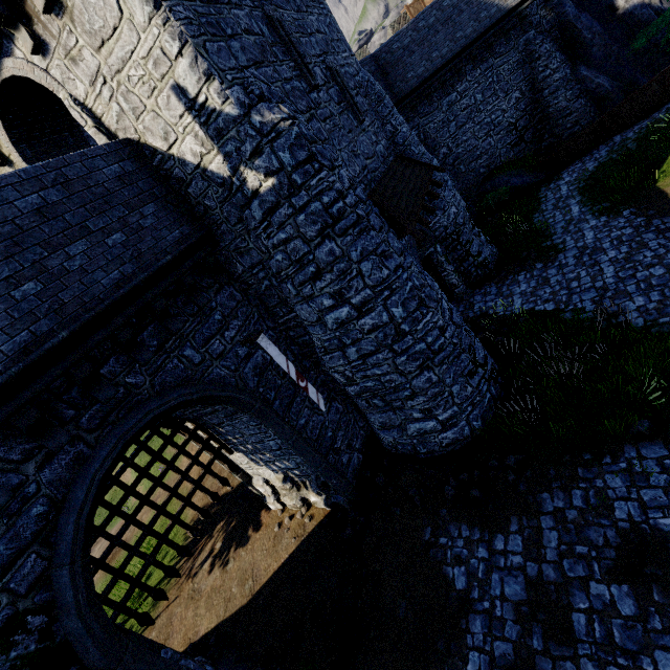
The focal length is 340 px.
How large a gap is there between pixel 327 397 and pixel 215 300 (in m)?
4.66

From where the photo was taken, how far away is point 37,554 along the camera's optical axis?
16.4 ft

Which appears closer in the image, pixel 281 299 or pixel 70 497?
pixel 70 497

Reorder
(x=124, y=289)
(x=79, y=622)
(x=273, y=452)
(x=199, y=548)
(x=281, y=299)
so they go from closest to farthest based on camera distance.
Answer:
(x=79, y=622)
(x=124, y=289)
(x=281, y=299)
(x=273, y=452)
(x=199, y=548)

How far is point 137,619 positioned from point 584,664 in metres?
9.13

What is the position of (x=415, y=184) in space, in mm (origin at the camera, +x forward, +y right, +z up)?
(11445, 2736, 5133)

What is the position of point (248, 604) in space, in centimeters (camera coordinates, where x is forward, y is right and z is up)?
(1028, -265, -827)

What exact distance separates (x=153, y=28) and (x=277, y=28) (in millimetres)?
3821

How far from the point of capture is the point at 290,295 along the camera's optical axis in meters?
8.91

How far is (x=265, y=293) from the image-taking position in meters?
9.55

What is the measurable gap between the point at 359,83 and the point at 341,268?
30.3ft

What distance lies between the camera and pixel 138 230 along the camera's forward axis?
719cm

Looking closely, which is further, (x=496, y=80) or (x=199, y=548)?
(x=496, y=80)

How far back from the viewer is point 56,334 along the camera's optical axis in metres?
5.56

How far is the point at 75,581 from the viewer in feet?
16.6

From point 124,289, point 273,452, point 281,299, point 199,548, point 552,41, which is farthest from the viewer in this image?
point 552,41

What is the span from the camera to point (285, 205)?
24.2ft

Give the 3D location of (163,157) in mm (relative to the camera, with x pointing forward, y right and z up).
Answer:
(7750, -3960, 4105)

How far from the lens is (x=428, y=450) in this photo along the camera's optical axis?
9.79 m

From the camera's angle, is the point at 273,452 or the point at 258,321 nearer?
the point at 258,321

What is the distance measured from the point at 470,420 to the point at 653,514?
392 cm

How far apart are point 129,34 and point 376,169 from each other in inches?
284

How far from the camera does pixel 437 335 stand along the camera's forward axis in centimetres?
853
